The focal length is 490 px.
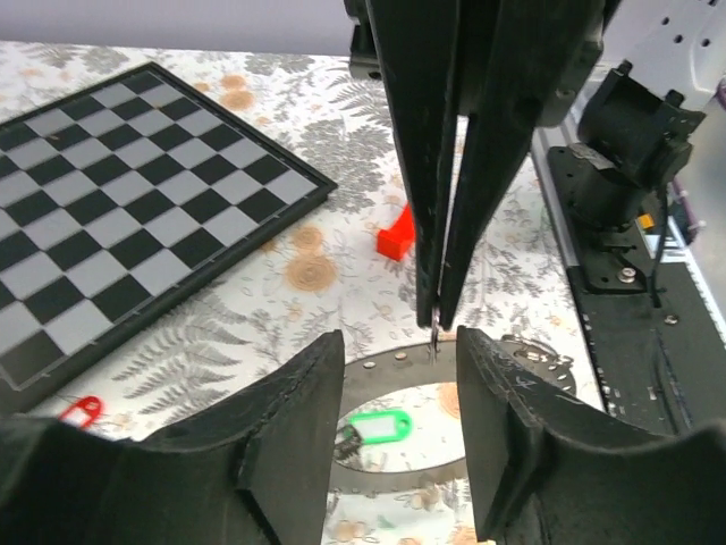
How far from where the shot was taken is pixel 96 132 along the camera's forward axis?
1.736ft

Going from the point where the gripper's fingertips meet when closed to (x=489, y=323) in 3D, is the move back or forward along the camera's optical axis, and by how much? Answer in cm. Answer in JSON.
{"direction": "forward", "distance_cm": 26.2}

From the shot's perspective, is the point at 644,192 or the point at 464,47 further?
the point at 644,192

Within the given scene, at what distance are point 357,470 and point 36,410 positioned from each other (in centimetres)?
23.4

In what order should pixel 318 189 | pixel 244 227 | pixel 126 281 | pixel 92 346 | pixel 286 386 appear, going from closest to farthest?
pixel 286 386 < pixel 92 346 < pixel 126 281 < pixel 244 227 < pixel 318 189

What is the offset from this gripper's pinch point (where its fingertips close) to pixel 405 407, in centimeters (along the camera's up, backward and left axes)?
(-8.1, -21.6, -2.2)

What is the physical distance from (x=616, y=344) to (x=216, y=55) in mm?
600

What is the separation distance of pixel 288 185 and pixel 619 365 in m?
0.339

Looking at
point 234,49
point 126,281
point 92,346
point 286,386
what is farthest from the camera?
point 234,49

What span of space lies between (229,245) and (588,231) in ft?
1.105

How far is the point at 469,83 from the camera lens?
11.6 centimetres

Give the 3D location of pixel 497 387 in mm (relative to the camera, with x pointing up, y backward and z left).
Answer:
(-22, -92, -26)

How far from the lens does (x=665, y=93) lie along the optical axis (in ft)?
1.140

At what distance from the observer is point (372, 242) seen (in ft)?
1.527

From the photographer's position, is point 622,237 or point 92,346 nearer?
point 92,346

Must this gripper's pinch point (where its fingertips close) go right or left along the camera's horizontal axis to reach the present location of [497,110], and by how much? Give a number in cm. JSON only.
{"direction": "right", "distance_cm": 2.2}

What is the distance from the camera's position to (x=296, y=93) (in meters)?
0.612

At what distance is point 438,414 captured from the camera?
36.1 cm

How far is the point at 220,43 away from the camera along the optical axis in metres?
0.688

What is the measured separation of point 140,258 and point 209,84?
0.294 m

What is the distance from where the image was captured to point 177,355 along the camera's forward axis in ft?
1.287

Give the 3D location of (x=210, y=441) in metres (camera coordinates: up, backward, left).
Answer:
(-0.022, -0.065, 0.020)

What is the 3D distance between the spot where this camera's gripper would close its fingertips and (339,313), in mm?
270

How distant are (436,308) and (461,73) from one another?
7.4cm

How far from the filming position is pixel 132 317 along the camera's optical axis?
391 mm

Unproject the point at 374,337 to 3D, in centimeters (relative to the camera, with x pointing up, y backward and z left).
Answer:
(-5.4, -40.1, -1.1)
